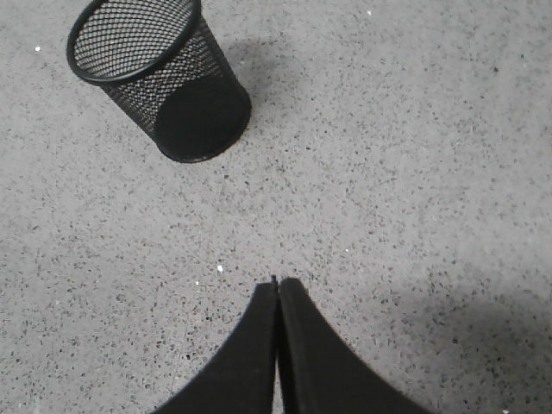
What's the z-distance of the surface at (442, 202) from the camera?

Approx. 9.9 inches.

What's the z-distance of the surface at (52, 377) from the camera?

Approx. 10.8 inches.

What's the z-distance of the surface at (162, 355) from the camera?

Approx. 10.2 inches.

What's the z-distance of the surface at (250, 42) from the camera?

Approx. 14.2 inches.

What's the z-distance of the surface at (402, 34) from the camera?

Approx. 12.5 inches.

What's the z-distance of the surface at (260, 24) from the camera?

Approx. 14.5 inches.

